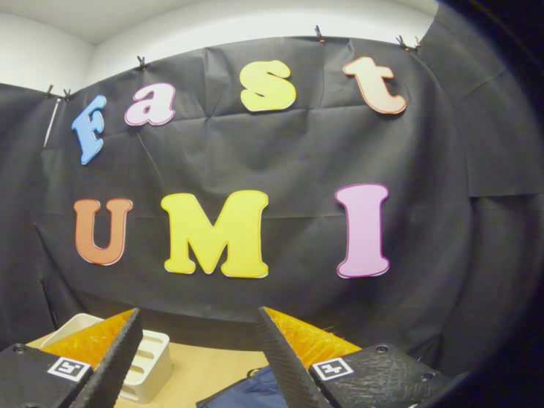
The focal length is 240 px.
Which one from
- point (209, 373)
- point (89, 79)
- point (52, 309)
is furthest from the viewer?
point (89, 79)

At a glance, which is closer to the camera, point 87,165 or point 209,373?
point 209,373

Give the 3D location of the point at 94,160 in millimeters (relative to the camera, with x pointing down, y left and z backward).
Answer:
(-247, 754, -830)

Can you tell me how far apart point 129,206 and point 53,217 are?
0.530 m

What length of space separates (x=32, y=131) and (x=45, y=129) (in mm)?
99

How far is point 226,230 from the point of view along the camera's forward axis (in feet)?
2.430

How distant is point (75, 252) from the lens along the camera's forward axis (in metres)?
0.785

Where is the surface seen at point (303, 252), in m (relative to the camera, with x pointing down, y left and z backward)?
(0.160, -0.099, -0.705)

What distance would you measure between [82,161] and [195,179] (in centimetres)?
60.6

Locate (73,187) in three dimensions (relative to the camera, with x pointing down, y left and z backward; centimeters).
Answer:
(-11.7, 89.3, -82.6)

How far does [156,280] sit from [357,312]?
706 mm

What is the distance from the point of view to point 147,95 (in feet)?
2.788

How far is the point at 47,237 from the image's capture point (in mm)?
809

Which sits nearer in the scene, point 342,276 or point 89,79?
point 342,276

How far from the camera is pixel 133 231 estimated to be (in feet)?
2.548

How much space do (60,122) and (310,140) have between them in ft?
4.262

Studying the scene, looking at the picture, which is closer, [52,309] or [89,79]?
[52,309]

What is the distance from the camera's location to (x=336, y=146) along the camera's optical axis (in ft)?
2.428

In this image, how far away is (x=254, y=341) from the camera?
673 mm

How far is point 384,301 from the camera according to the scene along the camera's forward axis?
25.87 inches

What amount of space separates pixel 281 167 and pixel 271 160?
0.133 ft

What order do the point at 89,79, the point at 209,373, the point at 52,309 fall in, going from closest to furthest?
the point at 209,373 < the point at 52,309 < the point at 89,79

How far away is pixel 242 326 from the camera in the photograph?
2.234ft
